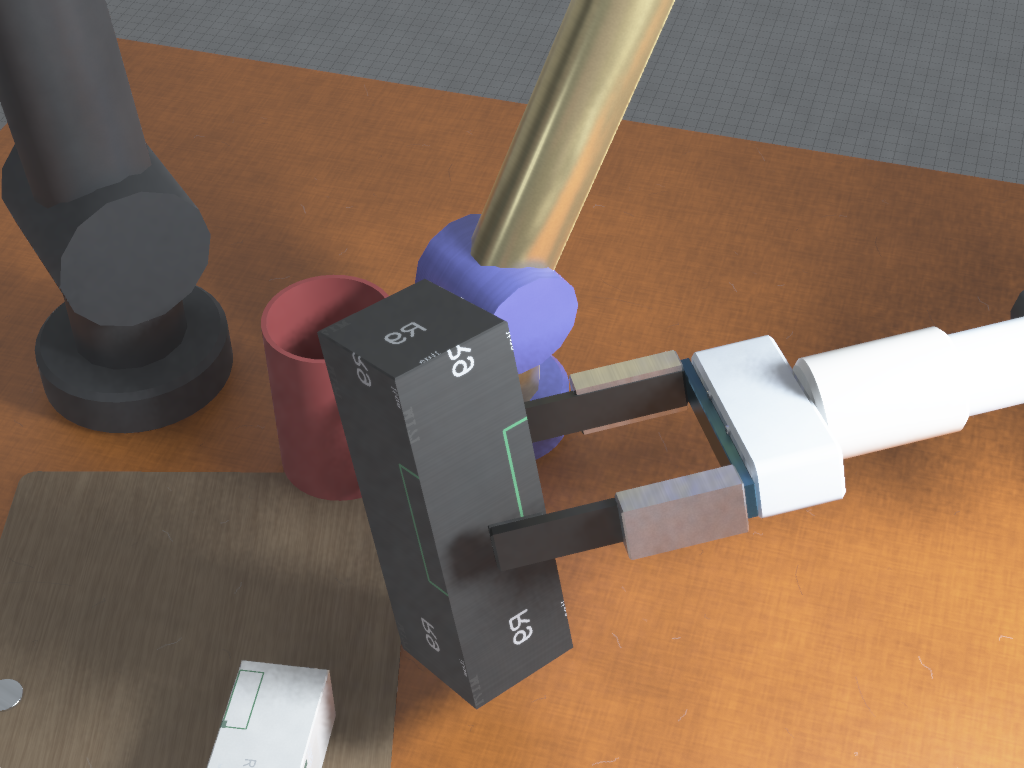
Prompt: What's the z-distance of point (584, 325) from the camera?
Response: 113.2 cm

Prompt: What depth would a depth sensor at the camera report for the box @ (447, 484)?
Response: 77.8 cm

Prompt: What's the z-distance of point (92, 410) from the camera?
Response: 104.6 cm

Prompt: Give the depth of point (198, 670) relative to the camera.
Response: 92.4 cm

Prompt: At what distance from the camera does point (688, 43) appear?
Response: 263.1 cm

Prompt: How far away from the viewer does point (779, 118) sit?
Response: 247.7 cm

Prompt: Range to point (665, 448)?
Response: 104.6 cm

